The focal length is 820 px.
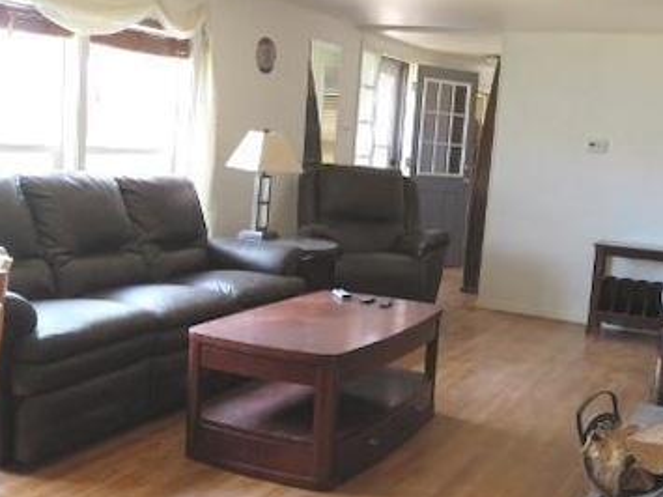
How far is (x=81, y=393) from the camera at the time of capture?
312 cm

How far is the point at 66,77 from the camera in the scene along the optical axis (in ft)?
14.9

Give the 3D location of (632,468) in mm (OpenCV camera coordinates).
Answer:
(954, 696, 2546)

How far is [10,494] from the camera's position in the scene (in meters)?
2.79

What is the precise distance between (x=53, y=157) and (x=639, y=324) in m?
4.04

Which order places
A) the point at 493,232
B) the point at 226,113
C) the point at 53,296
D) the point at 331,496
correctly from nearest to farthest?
the point at 331,496, the point at 53,296, the point at 226,113, the point at 493,232

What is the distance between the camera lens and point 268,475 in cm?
301

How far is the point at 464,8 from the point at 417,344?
284 centimetres

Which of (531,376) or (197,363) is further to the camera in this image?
(531,376)

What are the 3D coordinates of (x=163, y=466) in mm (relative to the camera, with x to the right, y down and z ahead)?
(-626, 814, 3095)

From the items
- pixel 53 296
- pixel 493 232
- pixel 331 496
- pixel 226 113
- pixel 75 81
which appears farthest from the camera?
pixel 493 232

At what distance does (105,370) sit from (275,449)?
76 cm

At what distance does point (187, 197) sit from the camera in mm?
4690

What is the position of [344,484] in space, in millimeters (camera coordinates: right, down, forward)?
(50, 867, 3001)

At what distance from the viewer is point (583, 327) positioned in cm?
604

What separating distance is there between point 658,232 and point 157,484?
14.3ft

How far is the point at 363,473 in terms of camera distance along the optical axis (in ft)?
10.2

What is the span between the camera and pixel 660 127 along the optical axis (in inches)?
229

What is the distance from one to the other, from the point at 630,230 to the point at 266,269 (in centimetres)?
298

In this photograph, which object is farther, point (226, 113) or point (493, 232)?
point (493, 232)

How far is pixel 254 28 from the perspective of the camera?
5636mm

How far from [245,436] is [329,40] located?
418cm

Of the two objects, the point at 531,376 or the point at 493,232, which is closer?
the point at 531,376
